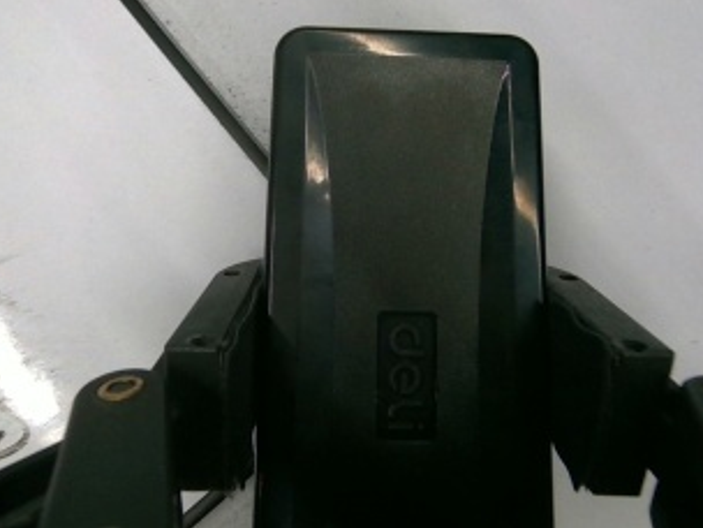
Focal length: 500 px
Report the depth value at the point at (112, 142).
a) 4.4 inches
b) 8.3 inches
c) 2.4 inches
d) 15.5 inches
Answer:
a)
Need the farther of the point at (156, 272) and the black eraser near (408, 214) from the camera.
a) the black eraser near (408, 214)
b) the point at (156, 272)
Answer:
b)
Say whether the point at (299, 299) sits closer to the lens than the point at (213, 126) does.
a) Yes
b) No
Answer:
a)
Do you think the point at (331, 130) or the point at (648, 151) is closer to the camera?
a) the point at (648, 151)
b) the point at (331, 130)
Answer:
b)
